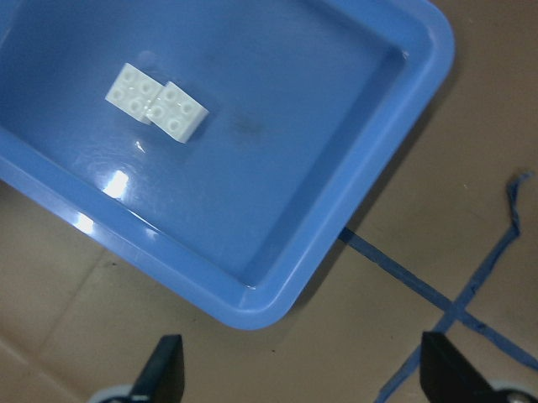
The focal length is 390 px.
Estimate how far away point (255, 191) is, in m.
0.308
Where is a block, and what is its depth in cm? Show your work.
Pixel: (133, 91)
Edge pixels: (115, 80), (151, 103)
Apparent size = √((151 − 115)² + (103 − 80)²) = 43 px
Physical size ≈ 3.2 cm
Distance from the camera = focal length × physical size ÷ apparent size = 390 × 3.2 ÷ 43 = 29.0 cm
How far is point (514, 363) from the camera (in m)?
0.299
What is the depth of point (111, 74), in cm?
31.3
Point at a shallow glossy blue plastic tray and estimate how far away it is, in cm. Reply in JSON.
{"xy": [314, 88], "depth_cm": 30.0}
